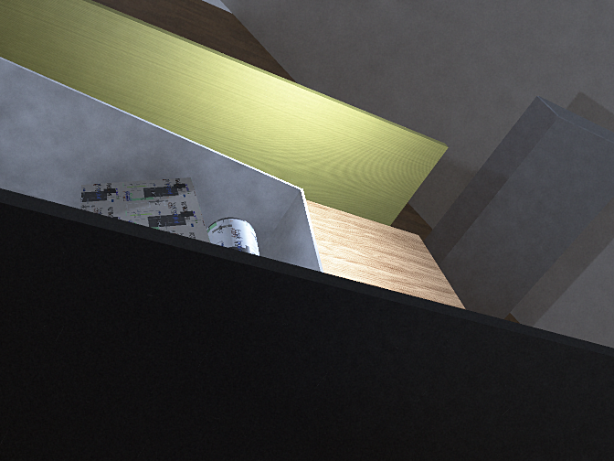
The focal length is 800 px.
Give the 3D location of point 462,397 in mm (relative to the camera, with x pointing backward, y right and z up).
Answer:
(-1053, 204, -218)

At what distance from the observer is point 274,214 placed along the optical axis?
148.4 centimetres

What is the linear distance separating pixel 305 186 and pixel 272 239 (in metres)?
0.64

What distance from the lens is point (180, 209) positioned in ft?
4.17

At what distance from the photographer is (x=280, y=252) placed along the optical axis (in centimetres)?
143.4

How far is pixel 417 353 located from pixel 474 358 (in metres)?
0.09

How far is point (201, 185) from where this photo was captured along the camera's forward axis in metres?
1.43

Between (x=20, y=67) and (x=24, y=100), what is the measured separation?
0.187ft

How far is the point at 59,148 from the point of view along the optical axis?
4.422 feet

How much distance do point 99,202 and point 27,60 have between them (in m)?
0.56

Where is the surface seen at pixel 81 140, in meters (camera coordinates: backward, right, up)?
(-1.345, -0.382, 0.153)

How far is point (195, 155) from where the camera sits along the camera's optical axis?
4.562 ft

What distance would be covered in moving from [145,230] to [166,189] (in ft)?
2.02

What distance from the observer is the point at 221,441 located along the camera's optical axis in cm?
95.5

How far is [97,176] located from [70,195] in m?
0.06

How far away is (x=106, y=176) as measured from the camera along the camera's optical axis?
1.39 metres

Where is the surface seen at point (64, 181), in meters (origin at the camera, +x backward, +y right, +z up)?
(-1.385, -0.424, 0.085)

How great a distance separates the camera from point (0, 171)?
1357 millimetres
